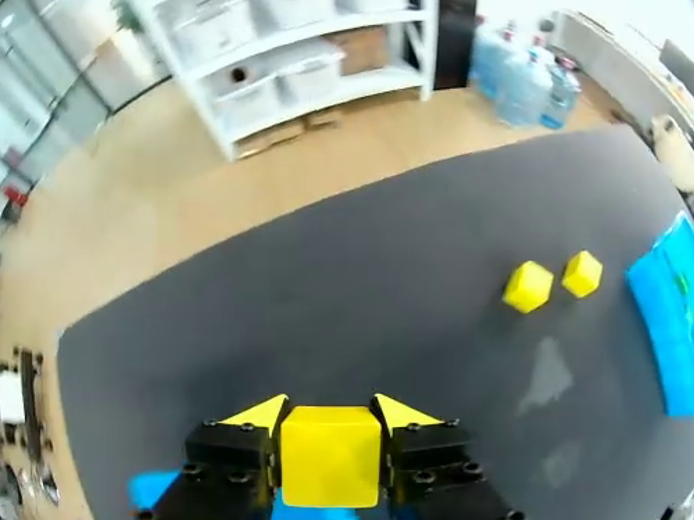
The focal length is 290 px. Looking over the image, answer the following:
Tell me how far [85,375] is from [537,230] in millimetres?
574

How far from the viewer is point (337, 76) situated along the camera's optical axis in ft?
3.841

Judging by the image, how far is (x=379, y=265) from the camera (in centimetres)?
26.7

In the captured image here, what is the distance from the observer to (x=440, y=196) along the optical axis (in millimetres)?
295

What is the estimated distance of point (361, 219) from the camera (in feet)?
0.948

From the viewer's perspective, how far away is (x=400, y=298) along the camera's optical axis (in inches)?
9.93

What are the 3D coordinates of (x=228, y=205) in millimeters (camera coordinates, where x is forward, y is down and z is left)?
(1232, -254, 531)

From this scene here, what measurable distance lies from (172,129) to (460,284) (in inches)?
80.12

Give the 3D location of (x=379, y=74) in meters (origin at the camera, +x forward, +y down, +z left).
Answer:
(1.323, -0.994, -0.185)

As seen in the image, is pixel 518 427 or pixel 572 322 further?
pixel 572 322

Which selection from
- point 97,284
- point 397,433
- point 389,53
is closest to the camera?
point 397,433

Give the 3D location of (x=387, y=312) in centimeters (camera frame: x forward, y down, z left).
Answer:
(24.8, 4.5, -3.6)

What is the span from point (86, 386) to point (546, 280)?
52.9 cm

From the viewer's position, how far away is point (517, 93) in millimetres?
1171

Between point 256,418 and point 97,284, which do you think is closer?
point 256,418

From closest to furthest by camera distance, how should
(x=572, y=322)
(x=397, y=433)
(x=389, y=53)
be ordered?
(x=397, y=433) < (x=572, y=322) < (x=389, y=53)

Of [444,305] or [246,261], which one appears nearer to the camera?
[444,305]

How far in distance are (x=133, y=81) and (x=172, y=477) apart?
122.44 inches

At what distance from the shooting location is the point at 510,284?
24.5cm

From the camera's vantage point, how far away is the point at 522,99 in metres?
1.161

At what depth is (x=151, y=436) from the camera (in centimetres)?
21.1

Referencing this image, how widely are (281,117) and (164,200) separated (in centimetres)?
73.2

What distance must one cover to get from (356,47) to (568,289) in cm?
143.4
